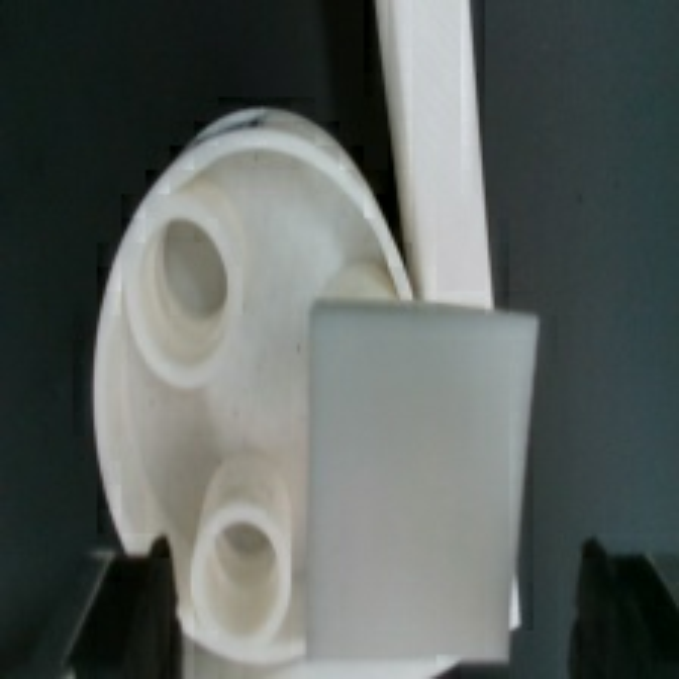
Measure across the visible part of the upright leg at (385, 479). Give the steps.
Real span ≈ 3.4 cm
Opposite edges: (310, 478), (522, 482)
Apparent span = √((522 - 310)² + (482 - 478)²) = 212 px
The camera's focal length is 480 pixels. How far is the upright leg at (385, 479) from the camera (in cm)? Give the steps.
Distance from the camera = focal length × real span / apparent span = 480 × 3.4 / 212 = 7.7 cm
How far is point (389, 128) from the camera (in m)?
0.163
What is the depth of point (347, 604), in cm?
7.9
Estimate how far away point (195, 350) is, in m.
0.144
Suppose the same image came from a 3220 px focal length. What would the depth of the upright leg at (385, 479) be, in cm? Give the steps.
Distance from the camera = focal length × real span / apparent span = 3220 × 3.4 / 212 = 51.6 cm
